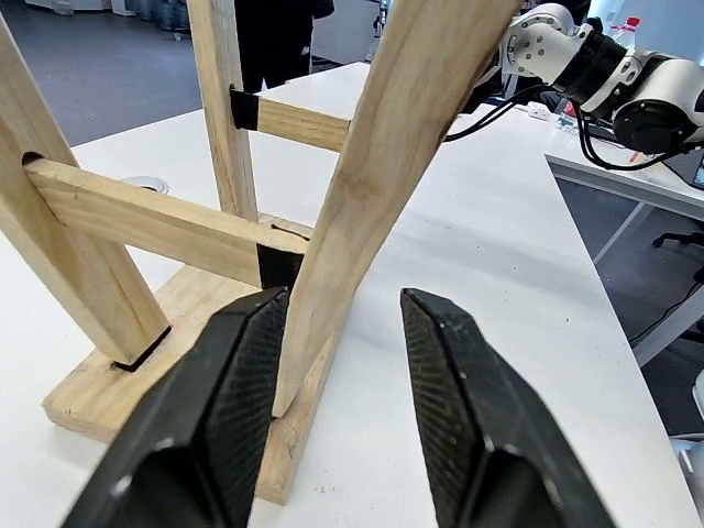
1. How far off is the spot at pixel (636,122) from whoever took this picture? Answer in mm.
about 317 millimetres
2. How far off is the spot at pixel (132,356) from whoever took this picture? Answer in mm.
about 196 millimetres
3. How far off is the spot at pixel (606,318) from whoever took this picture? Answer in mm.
about 364 millimetres
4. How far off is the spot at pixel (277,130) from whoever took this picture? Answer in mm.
about 233 millimetres
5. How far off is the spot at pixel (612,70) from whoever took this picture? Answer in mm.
about 320 millimetres
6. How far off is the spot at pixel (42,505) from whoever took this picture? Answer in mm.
about 164 millimetres
